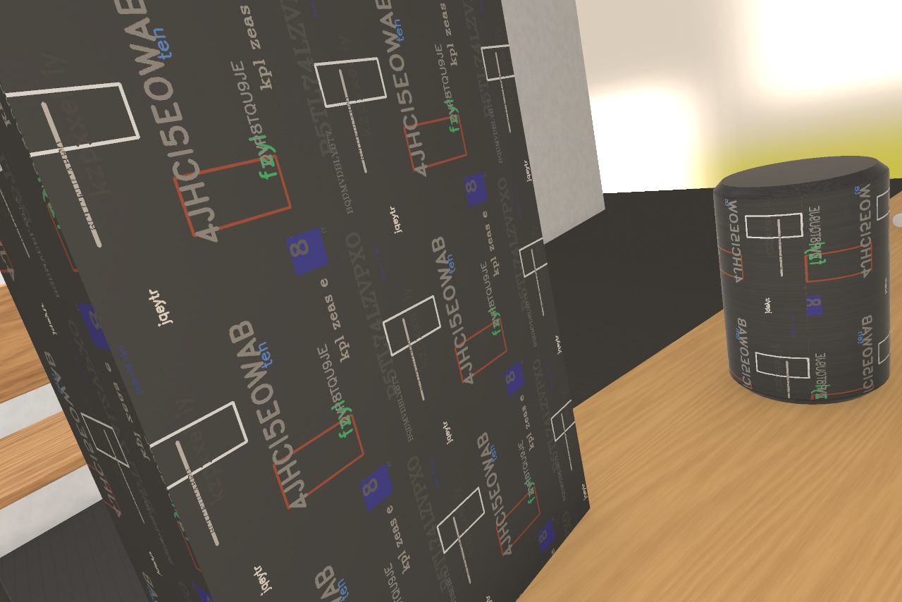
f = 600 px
What is the distance between the camera and the can near (x=807, y=278)? Measure in millimeters.
=> ~271 millimeters.
Please tell me the depth of point (x=893, y=309) as seen from the camera. Measure in millimeters.
=> ~371 millimeters.
Looking at this photo, would you say point (x=158, y=237) is nearer to the camera than point (x=489, y=451)? Reply YES or NO.
=> YES.
Tell me the distance from the viewpoint to point (x=5, y=125). Measure in millimeters.
=> ~105 millimeters.
